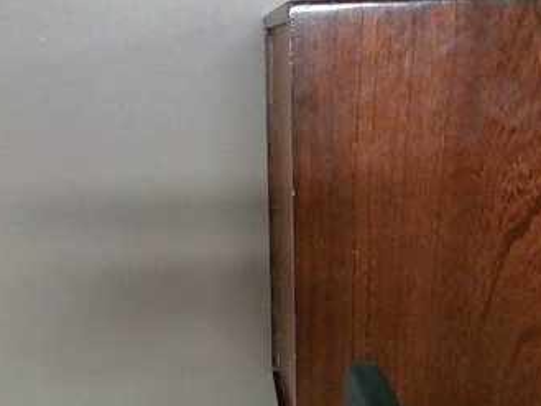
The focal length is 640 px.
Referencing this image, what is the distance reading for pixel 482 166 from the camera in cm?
39.3

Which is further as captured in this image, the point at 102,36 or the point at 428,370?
the point at 102,36

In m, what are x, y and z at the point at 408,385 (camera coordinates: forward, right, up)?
(0.423, 0.085, -0.113)

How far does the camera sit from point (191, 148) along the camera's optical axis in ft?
1.901

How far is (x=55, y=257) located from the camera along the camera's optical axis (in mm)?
592

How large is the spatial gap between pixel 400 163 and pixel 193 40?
0.253 metres

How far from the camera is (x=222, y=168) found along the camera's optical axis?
1.924ft

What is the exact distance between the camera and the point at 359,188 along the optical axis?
1.275 ft

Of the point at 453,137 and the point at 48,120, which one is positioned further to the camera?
the point at 48,120

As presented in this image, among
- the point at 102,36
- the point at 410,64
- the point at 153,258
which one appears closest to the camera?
the point at 410,64

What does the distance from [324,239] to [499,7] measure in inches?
6.61

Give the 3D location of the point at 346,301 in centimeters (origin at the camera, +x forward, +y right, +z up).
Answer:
(40.6, 4.5, -5.9)

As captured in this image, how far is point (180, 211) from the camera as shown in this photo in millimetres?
592

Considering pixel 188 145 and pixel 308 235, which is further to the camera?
pixel 188 145

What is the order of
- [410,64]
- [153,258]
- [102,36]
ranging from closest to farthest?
[410,64] → [102,36] → [153,258]

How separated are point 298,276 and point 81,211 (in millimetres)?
269

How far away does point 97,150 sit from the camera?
22.50 inches

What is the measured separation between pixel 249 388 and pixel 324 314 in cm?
26.5

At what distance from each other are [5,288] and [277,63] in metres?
0.341

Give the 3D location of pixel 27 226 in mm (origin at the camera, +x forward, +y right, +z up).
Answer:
(582, -228, -22)

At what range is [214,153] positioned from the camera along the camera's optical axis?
0.582 metres

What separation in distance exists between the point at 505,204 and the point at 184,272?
12.18 inches

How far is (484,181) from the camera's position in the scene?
0.395m
